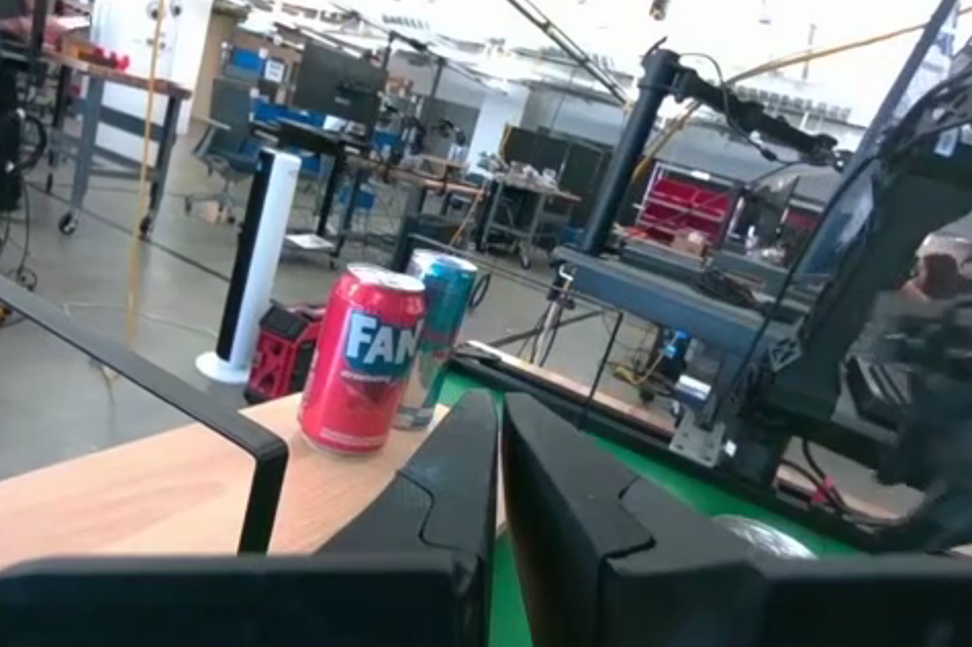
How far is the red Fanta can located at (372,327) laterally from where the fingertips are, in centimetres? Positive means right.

-5.2

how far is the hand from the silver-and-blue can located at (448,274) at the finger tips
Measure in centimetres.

38.2

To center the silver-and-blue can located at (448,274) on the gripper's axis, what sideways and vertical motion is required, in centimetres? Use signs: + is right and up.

(-0.5, -9.1)

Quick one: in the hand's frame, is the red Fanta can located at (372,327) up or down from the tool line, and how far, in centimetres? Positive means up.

-9.7

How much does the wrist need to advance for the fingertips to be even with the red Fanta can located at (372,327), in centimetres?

28.2

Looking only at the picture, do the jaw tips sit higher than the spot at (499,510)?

yes

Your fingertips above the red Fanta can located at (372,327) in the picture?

no

